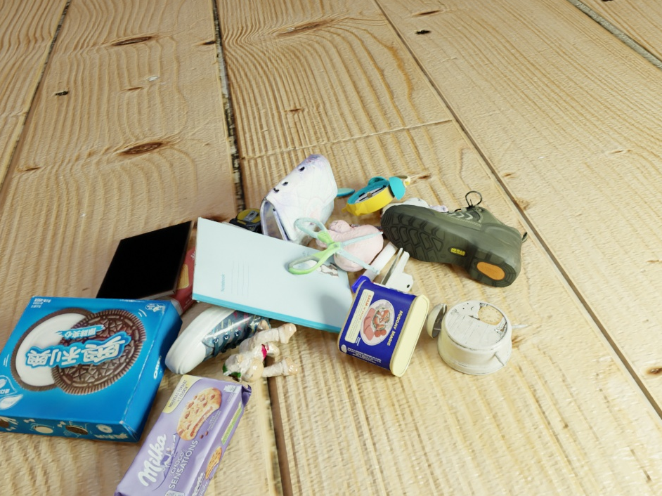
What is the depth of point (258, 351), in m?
0.850
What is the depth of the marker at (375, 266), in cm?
106.0
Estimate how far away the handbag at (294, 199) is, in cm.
111.0
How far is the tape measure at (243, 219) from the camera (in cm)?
116.3
